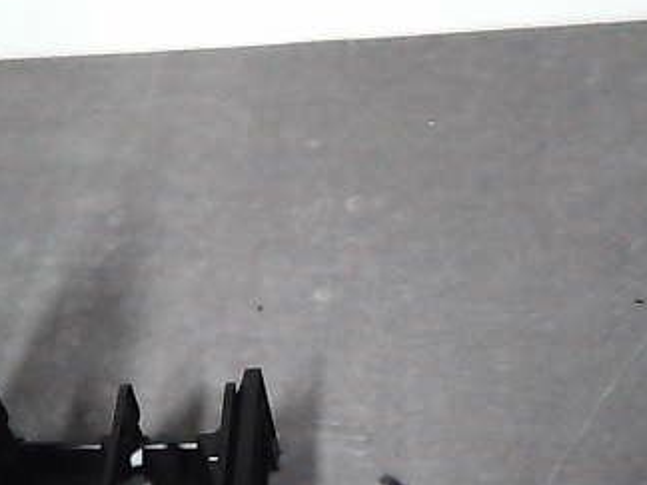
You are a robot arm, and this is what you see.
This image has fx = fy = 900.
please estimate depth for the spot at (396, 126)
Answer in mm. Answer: 674
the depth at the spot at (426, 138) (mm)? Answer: 662
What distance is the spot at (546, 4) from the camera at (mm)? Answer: 741
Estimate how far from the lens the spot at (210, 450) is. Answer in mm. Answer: 465
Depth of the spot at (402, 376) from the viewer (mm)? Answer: 517
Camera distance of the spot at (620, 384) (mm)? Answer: 503
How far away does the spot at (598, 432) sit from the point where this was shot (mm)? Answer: 482
